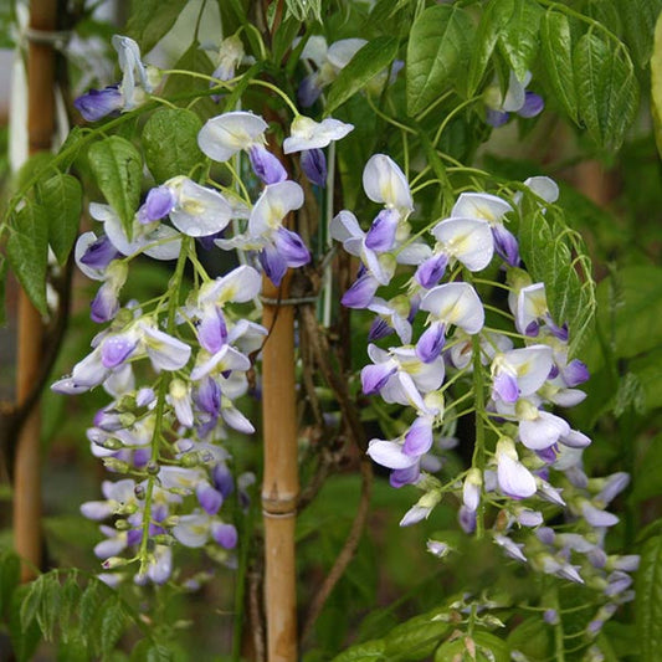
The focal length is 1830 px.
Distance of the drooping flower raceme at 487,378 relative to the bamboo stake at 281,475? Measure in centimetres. 12.1
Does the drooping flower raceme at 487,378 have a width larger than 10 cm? no
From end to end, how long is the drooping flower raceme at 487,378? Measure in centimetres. 17.9
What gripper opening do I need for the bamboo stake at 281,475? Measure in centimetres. 1.2
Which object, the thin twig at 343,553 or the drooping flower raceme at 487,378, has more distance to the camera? thin twig
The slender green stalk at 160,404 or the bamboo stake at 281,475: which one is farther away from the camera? bamboo stake
